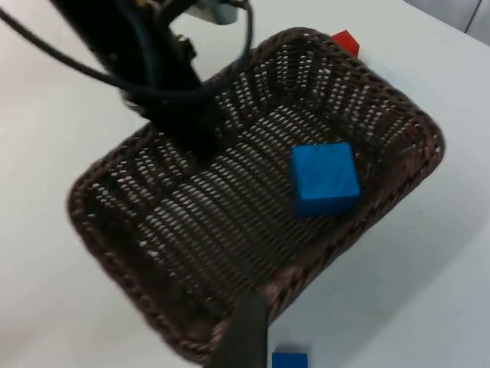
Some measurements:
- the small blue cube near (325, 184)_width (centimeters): 5.9
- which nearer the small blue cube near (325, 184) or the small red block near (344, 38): small blue cube
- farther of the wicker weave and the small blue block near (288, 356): wicker weave
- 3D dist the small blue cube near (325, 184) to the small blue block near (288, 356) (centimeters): 15.3
